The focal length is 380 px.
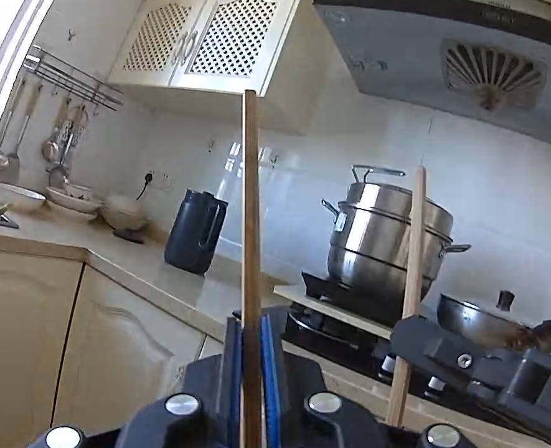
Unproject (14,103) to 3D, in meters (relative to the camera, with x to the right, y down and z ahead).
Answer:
(-0.903, -0.430, 1.063)

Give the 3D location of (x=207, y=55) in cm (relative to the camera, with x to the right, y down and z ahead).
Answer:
(-21.9, -56.6, 118.1)

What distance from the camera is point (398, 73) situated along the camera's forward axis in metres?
1.042

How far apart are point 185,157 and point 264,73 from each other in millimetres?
626

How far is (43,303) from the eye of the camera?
0.792 metres

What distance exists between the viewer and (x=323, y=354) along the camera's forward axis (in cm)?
70.3

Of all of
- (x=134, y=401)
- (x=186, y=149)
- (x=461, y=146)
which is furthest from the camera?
(x=186, y=149)

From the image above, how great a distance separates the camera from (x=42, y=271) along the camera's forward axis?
2.544ft

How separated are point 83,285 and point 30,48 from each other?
2.882ft

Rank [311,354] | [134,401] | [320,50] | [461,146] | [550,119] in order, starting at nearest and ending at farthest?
[311,354], [134,401], [550,119], [461,146], [320,50]

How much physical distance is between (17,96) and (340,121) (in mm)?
1154

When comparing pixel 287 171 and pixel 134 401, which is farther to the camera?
pixel 287 171

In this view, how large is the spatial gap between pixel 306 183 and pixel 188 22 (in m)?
0.740

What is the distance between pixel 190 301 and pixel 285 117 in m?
0.699

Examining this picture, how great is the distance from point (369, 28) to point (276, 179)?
0.662 meters

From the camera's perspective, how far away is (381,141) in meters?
1.234

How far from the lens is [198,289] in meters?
0.907

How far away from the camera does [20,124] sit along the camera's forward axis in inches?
43.79

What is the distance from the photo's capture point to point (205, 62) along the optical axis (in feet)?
3.875

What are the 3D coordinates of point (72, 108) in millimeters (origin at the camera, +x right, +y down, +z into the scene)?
(-776, -453, 1286)

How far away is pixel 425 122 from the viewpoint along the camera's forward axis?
1.176 meters

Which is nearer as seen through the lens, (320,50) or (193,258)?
(193,258)

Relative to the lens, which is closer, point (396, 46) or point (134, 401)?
point (134, 401)
